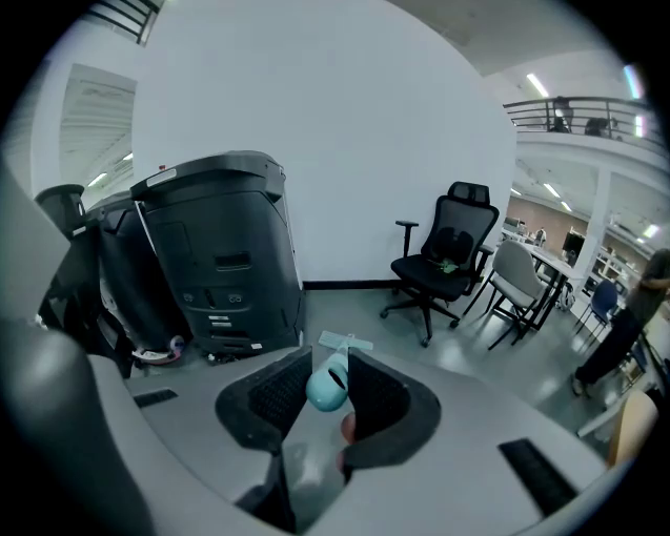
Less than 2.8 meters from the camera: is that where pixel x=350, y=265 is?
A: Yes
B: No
A

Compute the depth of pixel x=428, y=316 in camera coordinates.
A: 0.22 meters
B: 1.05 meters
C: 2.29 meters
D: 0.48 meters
B

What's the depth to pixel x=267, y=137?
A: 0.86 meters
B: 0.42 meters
A

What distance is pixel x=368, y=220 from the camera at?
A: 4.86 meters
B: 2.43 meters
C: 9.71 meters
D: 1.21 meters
D

